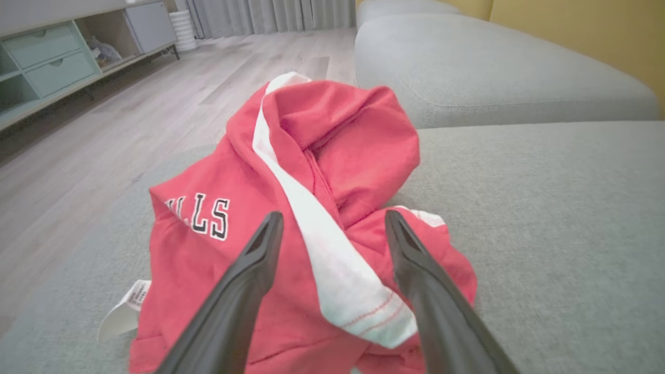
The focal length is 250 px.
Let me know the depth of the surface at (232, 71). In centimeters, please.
roughly 191.9cm
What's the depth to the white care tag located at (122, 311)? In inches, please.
roughly 6.0in
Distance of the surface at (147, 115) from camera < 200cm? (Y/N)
Y
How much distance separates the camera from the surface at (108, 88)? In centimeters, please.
roughly 185.5cm
